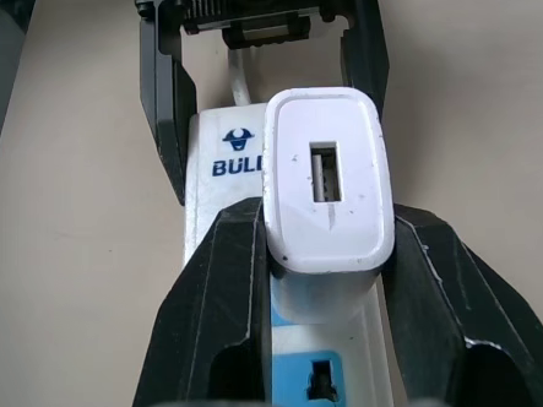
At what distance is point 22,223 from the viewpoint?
0.199 m

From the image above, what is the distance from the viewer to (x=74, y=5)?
251 mm

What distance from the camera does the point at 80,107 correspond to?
22.0 cm

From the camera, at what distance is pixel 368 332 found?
0.132 meters

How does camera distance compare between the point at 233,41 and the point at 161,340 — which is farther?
the point at 233,41

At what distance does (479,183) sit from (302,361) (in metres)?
0.100

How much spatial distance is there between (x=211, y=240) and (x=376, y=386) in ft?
0.237

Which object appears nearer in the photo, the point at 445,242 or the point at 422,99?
the point at 445,242

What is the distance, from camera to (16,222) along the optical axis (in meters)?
0.199

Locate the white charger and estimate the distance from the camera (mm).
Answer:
(327,179), 92 mm

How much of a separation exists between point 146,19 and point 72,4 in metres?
0.110

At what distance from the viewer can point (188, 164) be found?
6.44 inches

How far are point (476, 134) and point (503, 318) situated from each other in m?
0.142

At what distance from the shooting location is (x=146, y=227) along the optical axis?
0.626 feet

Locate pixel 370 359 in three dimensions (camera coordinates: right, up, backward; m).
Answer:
(0.026, -0.041, -0.129)

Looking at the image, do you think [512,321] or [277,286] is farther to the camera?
[277,286]

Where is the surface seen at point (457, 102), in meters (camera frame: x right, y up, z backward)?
(0.077, 0.042, -0.196)

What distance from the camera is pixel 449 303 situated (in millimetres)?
66
